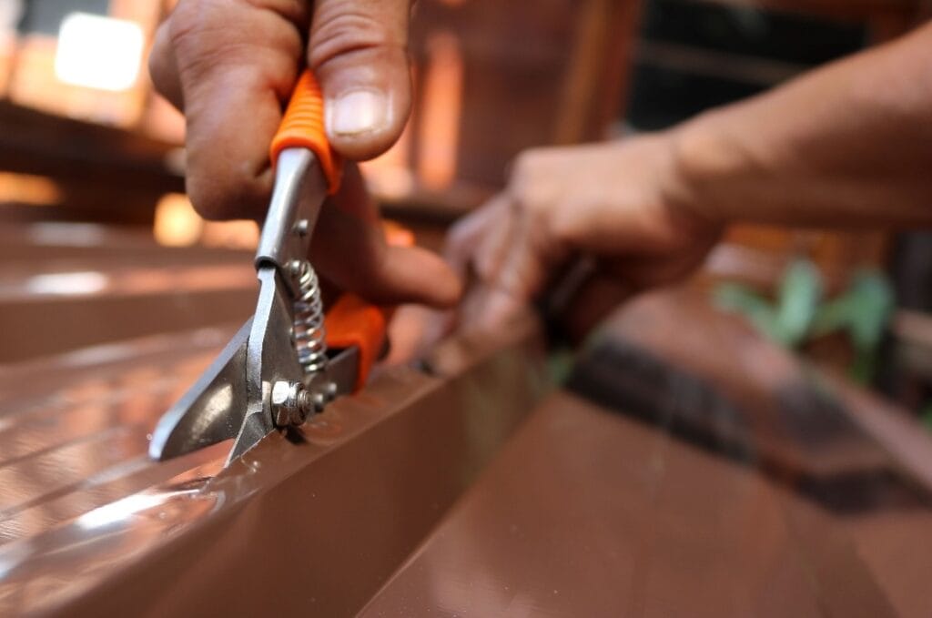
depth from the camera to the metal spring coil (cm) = 36.9
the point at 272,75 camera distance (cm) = 36.6
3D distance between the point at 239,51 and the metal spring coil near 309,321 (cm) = 7.8
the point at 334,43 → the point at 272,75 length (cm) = 2.0
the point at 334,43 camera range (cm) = 36.6
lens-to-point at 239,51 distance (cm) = 36.2
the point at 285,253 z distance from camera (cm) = 35.4
